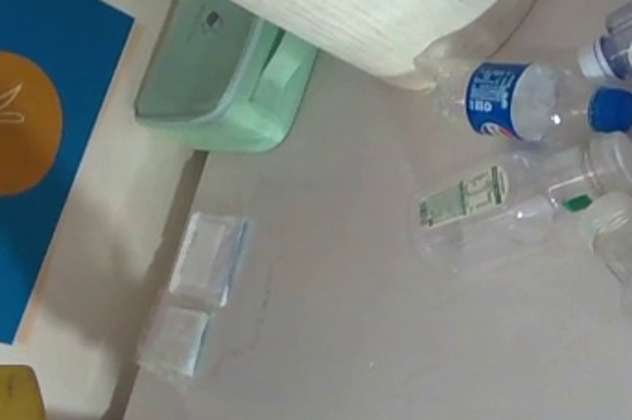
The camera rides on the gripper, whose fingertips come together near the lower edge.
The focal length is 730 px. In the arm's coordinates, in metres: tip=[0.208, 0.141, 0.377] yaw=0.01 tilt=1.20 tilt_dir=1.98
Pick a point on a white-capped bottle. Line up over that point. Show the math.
White-capped bottle: pixel (494, 209)
Spot straight below the gripper: right of the picture
Offset right in the picture ≈ -0.158 m
Offset up in the picture ≈ 0.202 m
Picture right, in the arm's axes = (cos(yaw), sin(yaw)) = (cos(0.01), sin(0.01)) = (1.000, 0.010)
Picture up, in the arm's axes = (-sin(yaw), cos(yaw)) = (-0.010, 1.000)
Move = offset right × picture right + offset up × picture up = -0.158 × (1.000, 0.010) + 0.202 × (-0.010, 1.000) = (-0.160, 0.200) m
Goal = tip + move = (0.208, 0.141) + (-0.160, 0.200) = (0.048, 0.341) m
Length of the move = √((-0.160)² + 0.200²) = 0.256 m
Lined up to begin with (within 0.02 m)? 0.256 ≥ 0.02, so no
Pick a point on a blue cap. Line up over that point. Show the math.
Blue cap: pixel (614, 105)
Spot straight below the gripper: right of the picture
Offset right in the picture ≈ -0.074 m
Offset up in the picture ≈ 0.257 m
Picture right, in the arm's axes = (cos(yaw), sin(yaw)) = (cos(0.01), sin(0.01)) = (1.000, 0.010)
Picture up, in the arm's axes = (-sin(yaw), cos(yaw)) = (-0.010, 1.000)
Move = offset right × picture right + offset up × picture up = -0.074 × (1.000, 0.010) + 0.257 × (-0.010, 1.000) = (-0.077, 0.256) m
Goal = tip + move = (0.208, 0.141) + (-0.077, 0.256) = (0.131, 0.397) m
Length of the move = √((-0.077)² + 0.256²) = 0.267 m
Lined up to begin with (within 0.02 m)? 0.267 ≥ 0.02, so no
